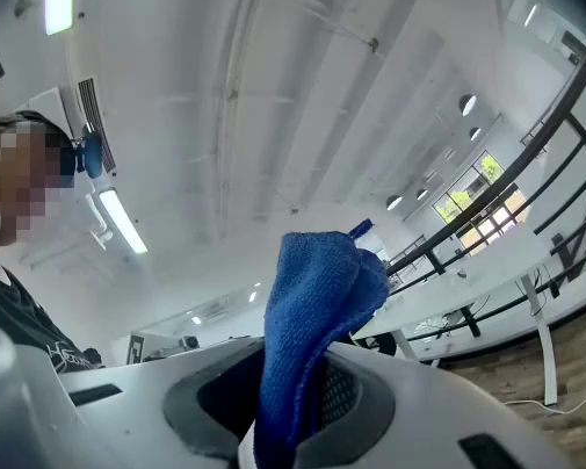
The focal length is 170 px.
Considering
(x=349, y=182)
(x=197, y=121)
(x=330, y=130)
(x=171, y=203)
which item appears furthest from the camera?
(x=349, y=182)

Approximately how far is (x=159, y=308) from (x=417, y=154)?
29.813 feet

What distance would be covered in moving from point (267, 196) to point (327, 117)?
7.286 feet

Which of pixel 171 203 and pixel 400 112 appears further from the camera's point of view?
pixel 400 112

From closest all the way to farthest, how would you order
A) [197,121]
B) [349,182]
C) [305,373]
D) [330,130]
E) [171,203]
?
1. [305,373]
2. [197,121]
3. [171,203]
4. [330,130]
5. [349,182]

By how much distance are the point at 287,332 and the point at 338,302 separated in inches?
1.23

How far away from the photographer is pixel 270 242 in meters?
4.621

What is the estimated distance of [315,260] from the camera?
0.098 metres

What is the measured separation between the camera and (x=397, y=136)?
185.02 inches

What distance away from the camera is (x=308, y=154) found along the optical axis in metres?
4.027

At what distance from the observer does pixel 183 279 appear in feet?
11.000

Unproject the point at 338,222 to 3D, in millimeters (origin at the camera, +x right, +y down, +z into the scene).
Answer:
(1547, -430, 5954)

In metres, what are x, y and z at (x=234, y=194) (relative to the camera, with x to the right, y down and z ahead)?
(-1.197, -0.849, 3.533)

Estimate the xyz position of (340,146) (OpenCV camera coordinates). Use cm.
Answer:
(117.3, -217.5, 411.7)

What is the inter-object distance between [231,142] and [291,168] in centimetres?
193.0

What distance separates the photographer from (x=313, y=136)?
3.689 metres

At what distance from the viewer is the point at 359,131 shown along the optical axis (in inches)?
163.38

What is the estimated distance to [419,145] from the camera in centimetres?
530.1

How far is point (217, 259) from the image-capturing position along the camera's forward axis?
3868 mm

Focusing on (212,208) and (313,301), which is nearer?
(313,301)

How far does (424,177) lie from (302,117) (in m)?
6.324

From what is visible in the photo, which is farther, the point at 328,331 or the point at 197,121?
the point at 197,121

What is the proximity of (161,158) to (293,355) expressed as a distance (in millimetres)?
3027
